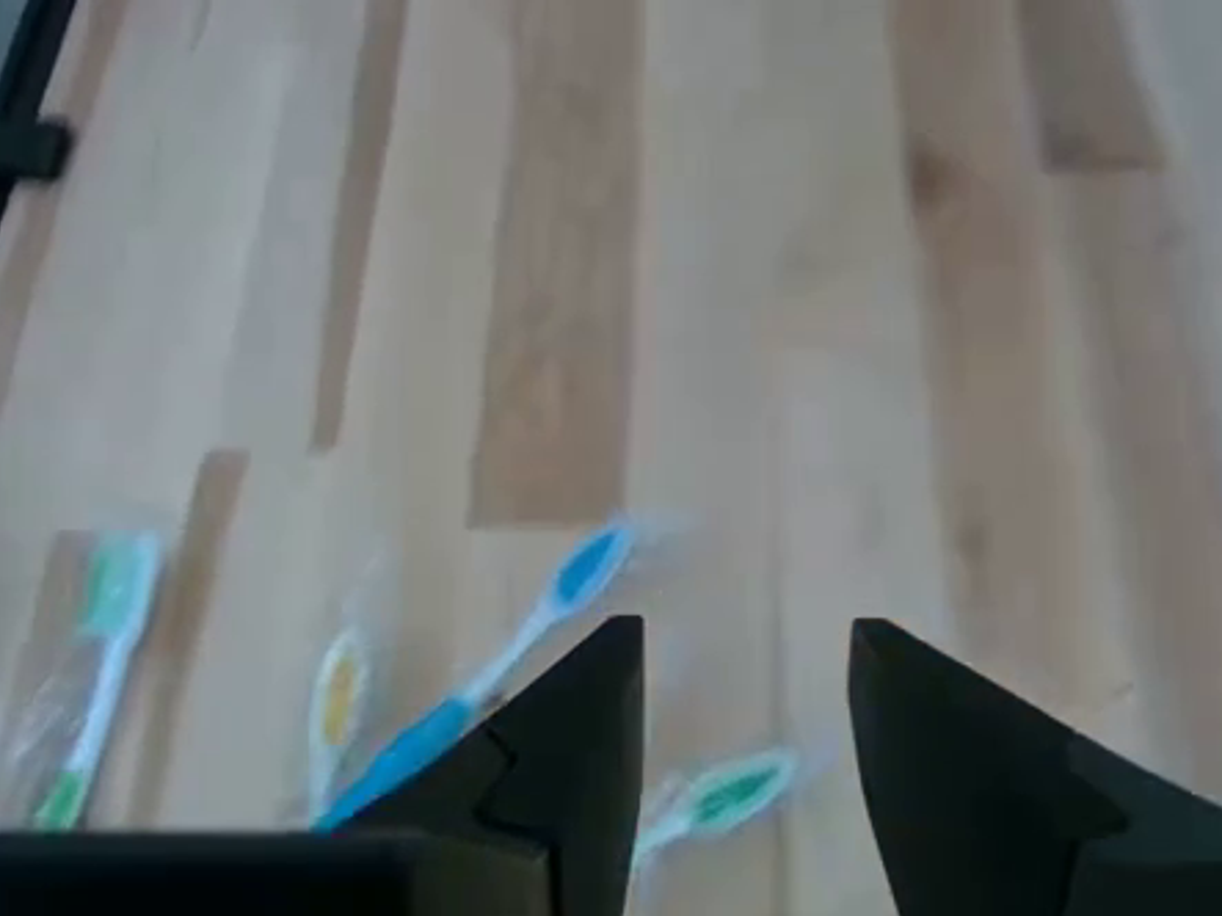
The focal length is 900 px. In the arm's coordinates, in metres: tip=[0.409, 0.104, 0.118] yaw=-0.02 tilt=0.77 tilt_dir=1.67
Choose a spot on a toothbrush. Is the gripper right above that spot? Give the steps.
Toothbrush: pixel (125, 555)
Going straight down, the gripper lands at: (758, 771)
Gap right in the picture ~ -0.176 m
Gap up in the picture ~ 0.056 m
Picture right, in the arm's axes = (cos(yaw), sin(yaw)) = (cos(-0.02), sin(-0.02)) = (1.000, -0.020)
Picture up, in the arm's axes = (-sin(yaw), cos(yaw)) = (0.020, 1.000)
Move = gap right * picture right + gap up * picture up = -0.176 * (1.000, -0.020) + 0.056 * (0.020, 1.000) = (-0.175, 0.060) m
Target = tip + move = (0.409, 0.104) + (-0.175, 0.060) = (0.234, 0.164) m
Length of the move = sqrt((-0.175)**2 + 0.060**2) = 0.185 m
Lined up (within 0.02 m)? 0.185 >= 0.02, so no
